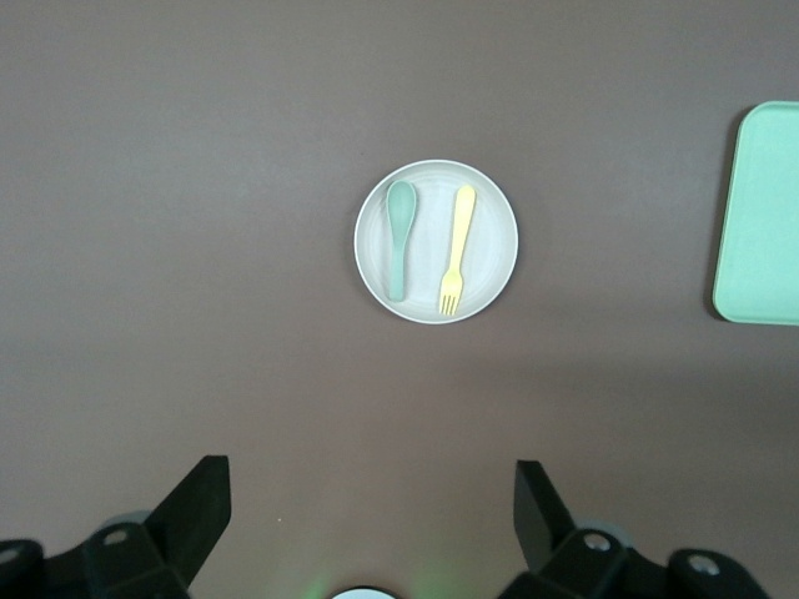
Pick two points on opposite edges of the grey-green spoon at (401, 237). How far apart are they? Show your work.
Actual size: about 14.5 cm
Edge pixels: (401, 181), (401, 298)
Apparent size = 298 - 181 = 117 px
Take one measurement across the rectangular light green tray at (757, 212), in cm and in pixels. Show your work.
Actual size: about 26.6 cm
Edge pixels: (755, 107), (755, 323)
Apparent size = 323 - 107 = 216 px
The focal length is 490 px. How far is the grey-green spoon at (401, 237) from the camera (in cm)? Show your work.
Distance = focal length * actual size / apparent size = 490 * 14.5 / 117 = 60.7 cm
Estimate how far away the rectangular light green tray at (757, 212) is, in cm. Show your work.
Distance = focal length * actual size / apparent size = 490 * 26.6 / 216 = 60.3 cm
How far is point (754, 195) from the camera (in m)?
0.594
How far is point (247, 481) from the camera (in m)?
0.663
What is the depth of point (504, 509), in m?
0.660
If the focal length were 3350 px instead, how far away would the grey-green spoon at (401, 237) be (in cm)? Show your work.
Distance = focal length * actual size / apparent size = 3350 * 14.5 / 117 = 415.2 cm
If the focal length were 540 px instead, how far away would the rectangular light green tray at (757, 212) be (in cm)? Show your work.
Distance = focal length * actual size / apparent size = 540 * 26.6 / 216 = 66.5 cm
